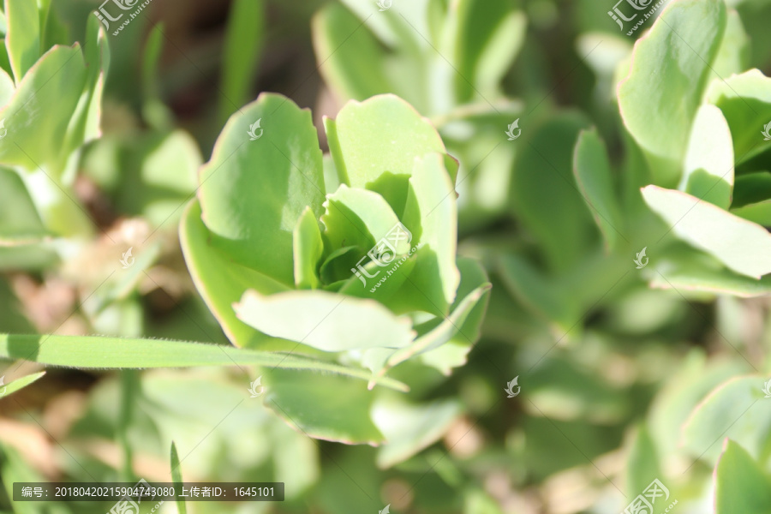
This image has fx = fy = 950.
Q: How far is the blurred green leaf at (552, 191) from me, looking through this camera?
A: That's 252 mm.
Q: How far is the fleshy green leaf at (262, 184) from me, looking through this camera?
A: That's 182 mm.
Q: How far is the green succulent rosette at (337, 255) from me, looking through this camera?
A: That's 183 mm.
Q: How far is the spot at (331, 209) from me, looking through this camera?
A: That's 185 mm.
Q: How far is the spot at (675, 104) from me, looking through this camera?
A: That's 200 mm.
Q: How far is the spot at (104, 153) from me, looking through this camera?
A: That's 253 mm.
